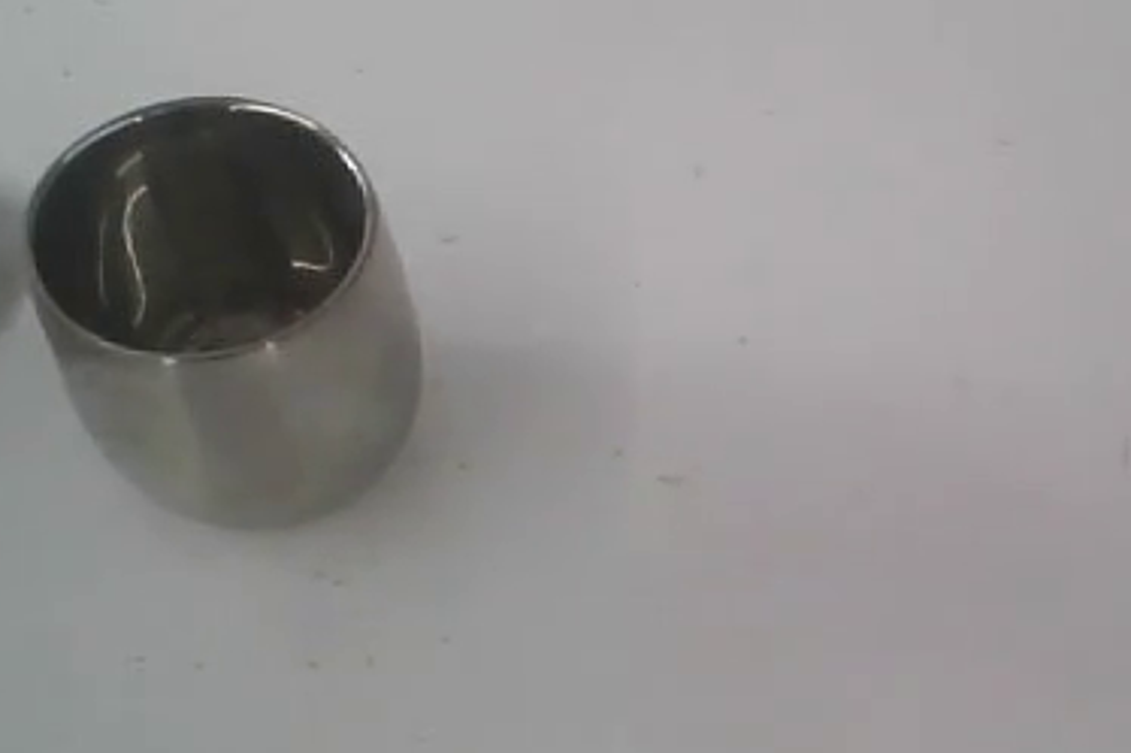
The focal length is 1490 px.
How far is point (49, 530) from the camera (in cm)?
38.3
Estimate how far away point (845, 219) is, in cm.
45.1
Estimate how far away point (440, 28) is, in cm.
48.8
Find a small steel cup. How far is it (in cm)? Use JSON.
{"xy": [219, 270], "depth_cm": 38.5}
